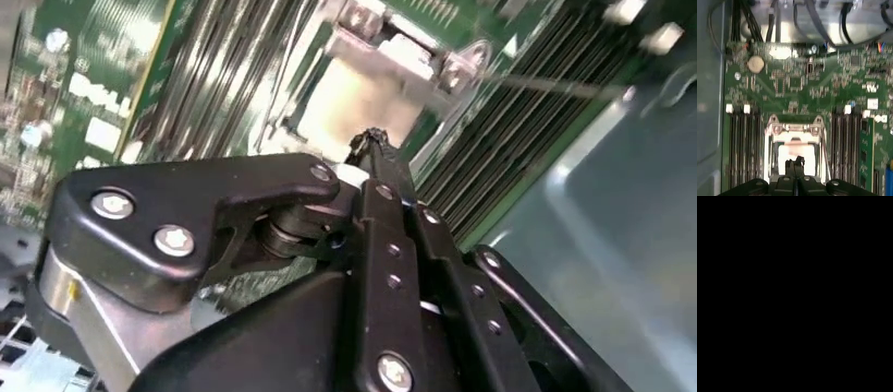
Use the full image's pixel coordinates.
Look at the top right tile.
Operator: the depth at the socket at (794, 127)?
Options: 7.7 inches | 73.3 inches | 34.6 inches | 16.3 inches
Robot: 7.7 inches
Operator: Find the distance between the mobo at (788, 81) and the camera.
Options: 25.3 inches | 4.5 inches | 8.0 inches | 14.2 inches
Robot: 8.0 inches
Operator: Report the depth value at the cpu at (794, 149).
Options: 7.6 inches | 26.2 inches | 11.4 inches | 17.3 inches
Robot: 7.6 inches
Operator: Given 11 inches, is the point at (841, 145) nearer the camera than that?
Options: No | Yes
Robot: Yes
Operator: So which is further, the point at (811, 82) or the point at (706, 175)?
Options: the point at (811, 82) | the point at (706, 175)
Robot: the point at (811, 82)
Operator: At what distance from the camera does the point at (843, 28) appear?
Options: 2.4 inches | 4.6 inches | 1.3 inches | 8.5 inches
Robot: 8.5 inches
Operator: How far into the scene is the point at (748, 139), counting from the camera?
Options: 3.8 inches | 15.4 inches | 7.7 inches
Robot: 7.7 inches
